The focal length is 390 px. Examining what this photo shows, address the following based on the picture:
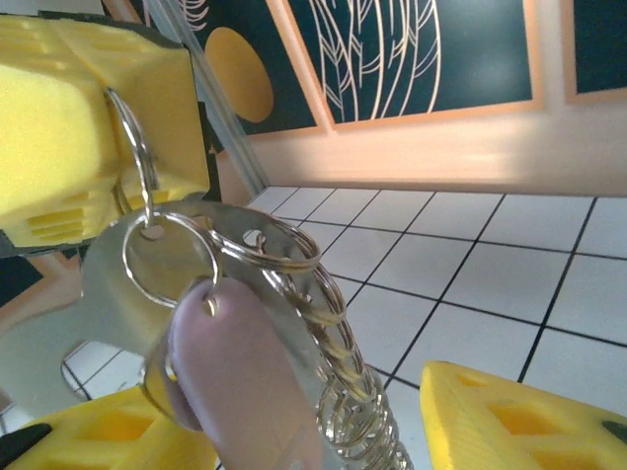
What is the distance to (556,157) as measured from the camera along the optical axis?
0.469 m

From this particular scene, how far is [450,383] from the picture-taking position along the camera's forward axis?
0.250 ft

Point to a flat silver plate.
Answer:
[103, 295]

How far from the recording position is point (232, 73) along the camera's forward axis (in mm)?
744

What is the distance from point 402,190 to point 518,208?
21.5 cm

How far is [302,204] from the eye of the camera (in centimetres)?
72.4

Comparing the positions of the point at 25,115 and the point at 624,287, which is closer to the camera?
the point at 25,115

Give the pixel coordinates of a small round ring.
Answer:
(166, 262)

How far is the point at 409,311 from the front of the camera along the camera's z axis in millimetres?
417

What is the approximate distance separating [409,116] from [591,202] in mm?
255

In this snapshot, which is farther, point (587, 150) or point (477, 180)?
point (477, 180)

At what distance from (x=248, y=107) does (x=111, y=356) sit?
1.676 ft

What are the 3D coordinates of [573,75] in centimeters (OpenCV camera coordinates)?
(27.4, -16.8, 40.9)

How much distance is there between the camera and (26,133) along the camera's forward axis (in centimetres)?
6.3

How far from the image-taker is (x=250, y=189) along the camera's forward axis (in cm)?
89.6

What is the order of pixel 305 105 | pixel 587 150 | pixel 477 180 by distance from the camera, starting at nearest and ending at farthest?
pixel 587 150 → pixel 477 180 → pixel 305 105

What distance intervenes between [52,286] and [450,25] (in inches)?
27.61

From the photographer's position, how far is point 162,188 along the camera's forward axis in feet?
0.249

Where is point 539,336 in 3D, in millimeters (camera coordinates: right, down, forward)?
(197, 88, 336)
